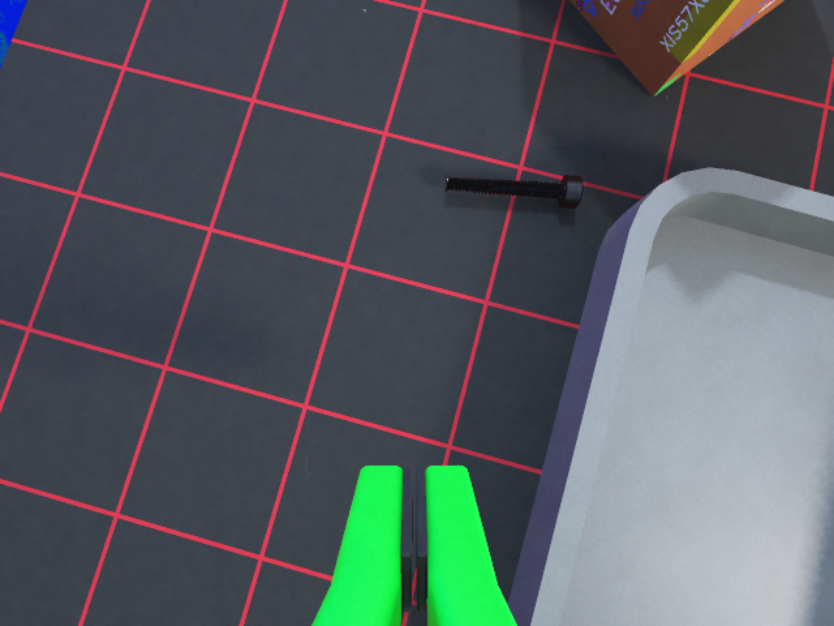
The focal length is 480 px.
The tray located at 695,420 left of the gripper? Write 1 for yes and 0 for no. 0
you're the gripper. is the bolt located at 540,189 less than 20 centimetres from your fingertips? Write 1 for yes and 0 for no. 1
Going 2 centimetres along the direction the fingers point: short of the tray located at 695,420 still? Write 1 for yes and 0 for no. 1
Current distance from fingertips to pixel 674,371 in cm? 8.7 centimetres.
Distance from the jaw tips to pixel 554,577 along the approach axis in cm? 0.5 centimetres.
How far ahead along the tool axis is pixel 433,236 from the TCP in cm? 6.9 centimetres.
